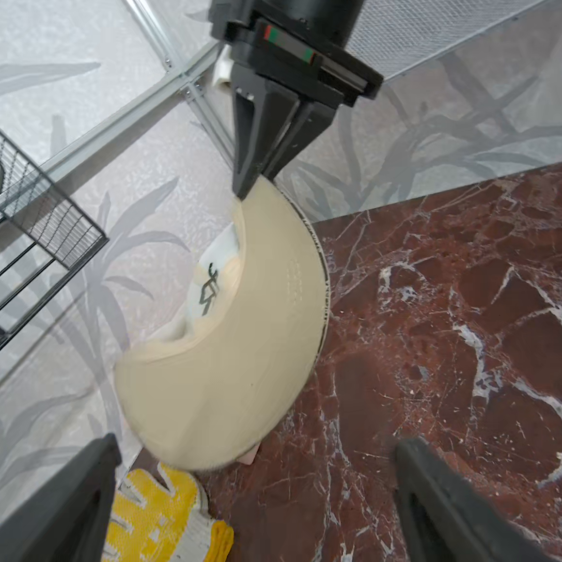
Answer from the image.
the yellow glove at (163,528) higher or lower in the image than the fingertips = lower
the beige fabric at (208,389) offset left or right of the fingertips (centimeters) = 2.7 left
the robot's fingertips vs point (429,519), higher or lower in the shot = higher
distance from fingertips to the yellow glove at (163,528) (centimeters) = 39.8
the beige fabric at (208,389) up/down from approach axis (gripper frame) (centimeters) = 6.1 down
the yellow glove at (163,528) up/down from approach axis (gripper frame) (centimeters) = 34.9 down
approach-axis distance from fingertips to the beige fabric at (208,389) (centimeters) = 8.3
